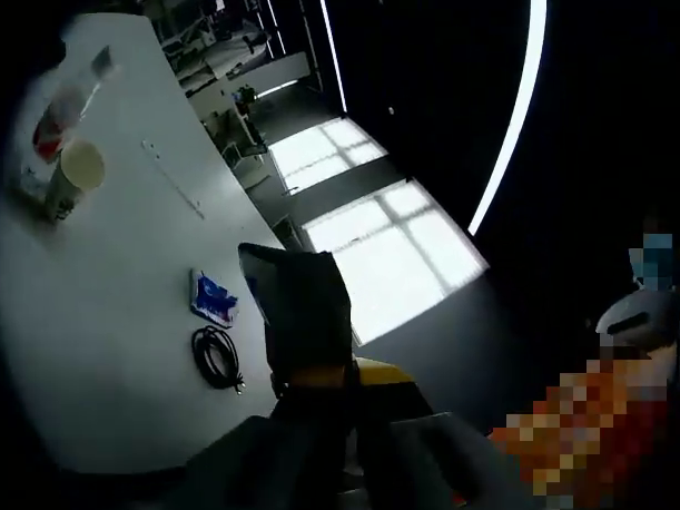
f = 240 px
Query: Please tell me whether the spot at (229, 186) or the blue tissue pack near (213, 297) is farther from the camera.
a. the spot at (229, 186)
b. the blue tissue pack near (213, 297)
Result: a
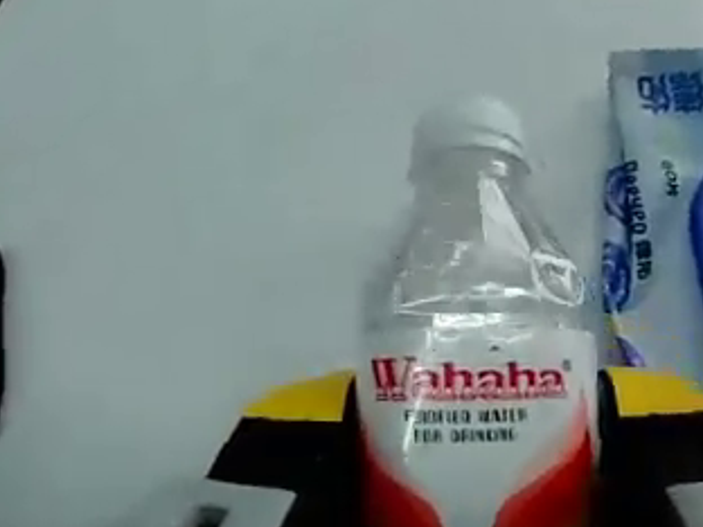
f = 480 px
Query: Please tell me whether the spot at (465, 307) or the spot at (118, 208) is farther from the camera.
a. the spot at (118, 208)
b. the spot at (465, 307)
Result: a
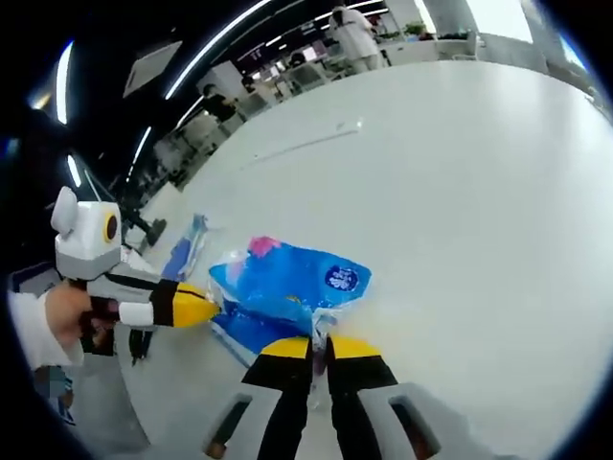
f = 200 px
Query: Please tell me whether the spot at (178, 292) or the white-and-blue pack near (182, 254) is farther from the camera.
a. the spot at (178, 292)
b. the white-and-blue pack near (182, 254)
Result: b
